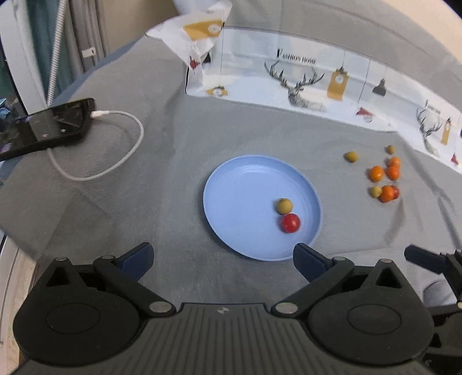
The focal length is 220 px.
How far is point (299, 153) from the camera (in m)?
0.443
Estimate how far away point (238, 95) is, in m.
0.547
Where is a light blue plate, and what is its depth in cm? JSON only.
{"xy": [231, 185], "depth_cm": 36.3}
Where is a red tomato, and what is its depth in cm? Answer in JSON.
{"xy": [290, 223], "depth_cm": 31.7}
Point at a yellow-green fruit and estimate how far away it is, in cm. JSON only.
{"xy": [285, 205], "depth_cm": 33.8}
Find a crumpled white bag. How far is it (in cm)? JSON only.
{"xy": [199, 40], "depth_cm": 47.4}
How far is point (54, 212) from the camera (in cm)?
16.0
